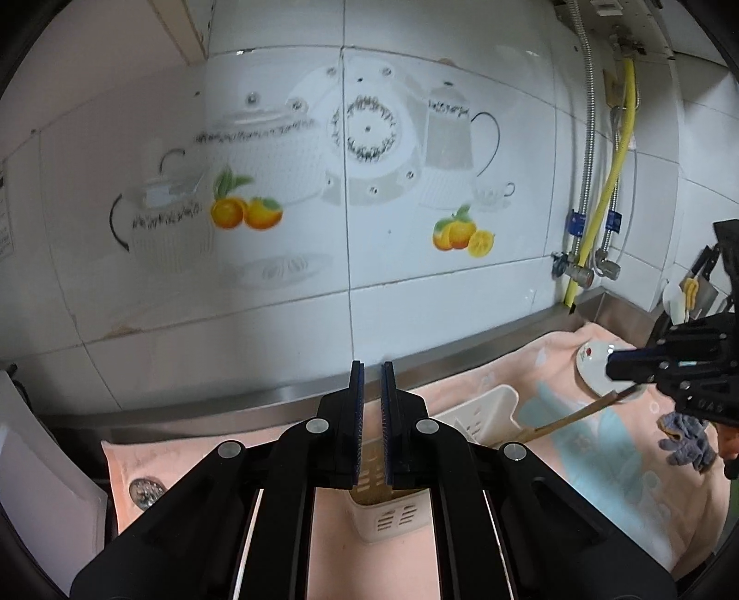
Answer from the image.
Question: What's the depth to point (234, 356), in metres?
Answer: 0.279m

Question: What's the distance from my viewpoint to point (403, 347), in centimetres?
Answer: 36.5cm

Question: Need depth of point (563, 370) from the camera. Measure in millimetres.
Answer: 463mm

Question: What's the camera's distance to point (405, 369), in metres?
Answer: 0.351m

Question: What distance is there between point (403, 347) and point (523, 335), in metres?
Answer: 0.226m

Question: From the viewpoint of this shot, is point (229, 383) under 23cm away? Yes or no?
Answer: no

